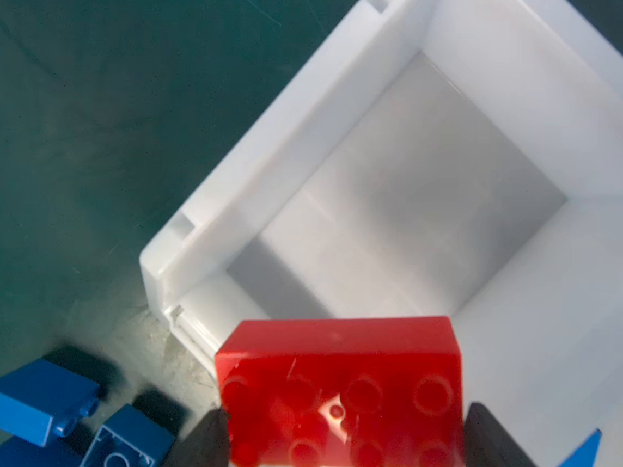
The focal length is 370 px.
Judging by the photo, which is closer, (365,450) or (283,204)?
(365,450)

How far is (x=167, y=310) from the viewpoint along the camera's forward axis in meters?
0.157

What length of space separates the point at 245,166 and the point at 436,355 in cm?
7.8

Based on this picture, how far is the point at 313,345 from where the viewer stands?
9.2 centimetres

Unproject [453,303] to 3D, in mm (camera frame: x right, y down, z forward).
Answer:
(73, 33, 183)

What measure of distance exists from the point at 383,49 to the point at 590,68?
2.55 inches

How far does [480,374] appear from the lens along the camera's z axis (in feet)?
0.479

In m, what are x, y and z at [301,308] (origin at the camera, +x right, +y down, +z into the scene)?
(-0.004, 0.037, 0.196)

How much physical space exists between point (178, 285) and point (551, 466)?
0.138m

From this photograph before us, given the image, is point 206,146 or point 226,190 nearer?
point 226,190

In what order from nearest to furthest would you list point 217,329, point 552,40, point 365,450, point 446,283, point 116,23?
point 365,450, point 552,40, point 217,329, point 446,283, point 116,23

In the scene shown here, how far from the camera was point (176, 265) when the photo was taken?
0.128 meters

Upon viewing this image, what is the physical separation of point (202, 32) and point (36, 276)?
159 mm

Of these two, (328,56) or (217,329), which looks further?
(217,329)

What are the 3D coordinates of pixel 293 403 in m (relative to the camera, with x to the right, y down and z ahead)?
(-0.004, 0.038, 0.089)

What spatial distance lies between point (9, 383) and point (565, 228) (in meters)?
0.285

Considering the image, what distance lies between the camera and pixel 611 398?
10.4cm

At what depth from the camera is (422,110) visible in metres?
0.178

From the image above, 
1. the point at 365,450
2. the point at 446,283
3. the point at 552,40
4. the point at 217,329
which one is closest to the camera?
the point at 365,450

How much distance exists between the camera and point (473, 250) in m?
0.180

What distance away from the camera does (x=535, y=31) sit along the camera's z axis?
0.110 metres

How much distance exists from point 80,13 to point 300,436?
23.2 cm

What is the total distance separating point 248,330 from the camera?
102 millimetres
